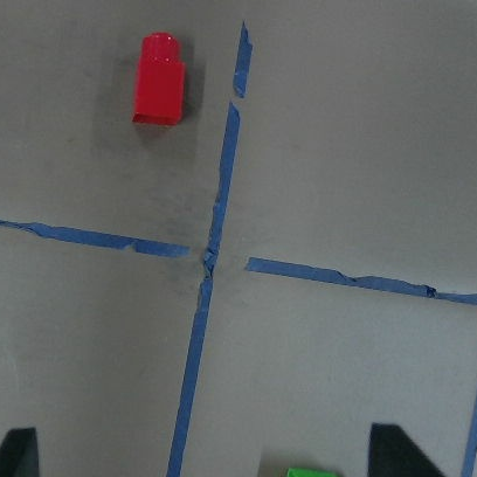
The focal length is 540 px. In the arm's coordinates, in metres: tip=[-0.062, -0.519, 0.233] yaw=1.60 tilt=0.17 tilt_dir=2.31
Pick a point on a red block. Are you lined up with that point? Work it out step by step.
Red block: at (159, 91)
Spot straight below the gripper: (135, 322)
Error right in the image ~ 0.016 m
Error up in the image ~ 0.158 m
Image right, in the arm's axes = (cos(yaw), sin(yaw)) = (cos(1.60), sin(1.60)) = (-0.029, 1.000)
Image up, in the arm's axes = (-sin(yaw), cos(yaw)) = (-1.000, -0.029)
Move = error right * image right + error up * image up = 0.016 * (-0.029, 1.000) + 0.158 * (-1.000, -0.029) = (-0.158, 0.011) m
New position = tip + move = (-0.062, -0.519) + (-0.158, 0.011) = (-0.220, -0.508) m
Length of the move = sqrt((-0.158)**2 + 0.011**2) = 0.158 m
Lined up (within 0.02 m)? 0.158 >= 0.02, so no
